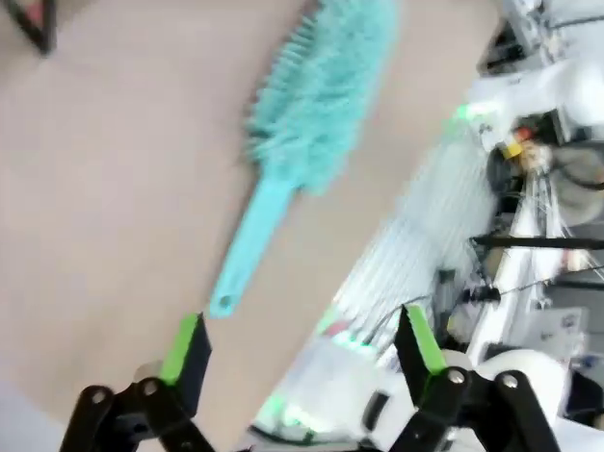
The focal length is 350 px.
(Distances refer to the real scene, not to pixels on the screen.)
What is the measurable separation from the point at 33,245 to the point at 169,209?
0.123 m

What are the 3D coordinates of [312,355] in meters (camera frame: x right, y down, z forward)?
(0.017, 0.208, 0.537)

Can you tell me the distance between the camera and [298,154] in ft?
1.077

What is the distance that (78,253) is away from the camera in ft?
0.795

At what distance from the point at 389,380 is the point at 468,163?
65.8 cm

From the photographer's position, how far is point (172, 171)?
289 mm

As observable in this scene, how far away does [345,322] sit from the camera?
1.990 feet

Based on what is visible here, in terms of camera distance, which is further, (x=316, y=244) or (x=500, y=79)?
(x=500, y=79)

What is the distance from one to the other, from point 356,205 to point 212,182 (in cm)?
18.7

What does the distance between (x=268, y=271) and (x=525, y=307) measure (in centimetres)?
99.4

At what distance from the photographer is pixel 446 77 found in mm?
546

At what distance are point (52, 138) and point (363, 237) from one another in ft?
1.173

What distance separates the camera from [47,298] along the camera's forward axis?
0.226 metres

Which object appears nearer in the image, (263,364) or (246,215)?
(246,215)

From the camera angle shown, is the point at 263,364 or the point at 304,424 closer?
the point at 263,364

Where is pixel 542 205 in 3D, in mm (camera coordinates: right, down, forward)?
(835, -75, 1015)

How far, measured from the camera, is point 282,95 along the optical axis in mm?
326

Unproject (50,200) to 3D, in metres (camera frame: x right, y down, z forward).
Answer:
(-0.198, -0.021, 0.226)

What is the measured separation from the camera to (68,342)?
0.771 feet

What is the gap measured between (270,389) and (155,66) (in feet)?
1.140

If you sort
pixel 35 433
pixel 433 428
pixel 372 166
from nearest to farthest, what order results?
1. pixel 433 428
2. pixel 35 433
3. pixel 372 166

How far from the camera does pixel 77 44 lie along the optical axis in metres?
0.224

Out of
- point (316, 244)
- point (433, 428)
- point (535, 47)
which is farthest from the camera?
point (535, 47)
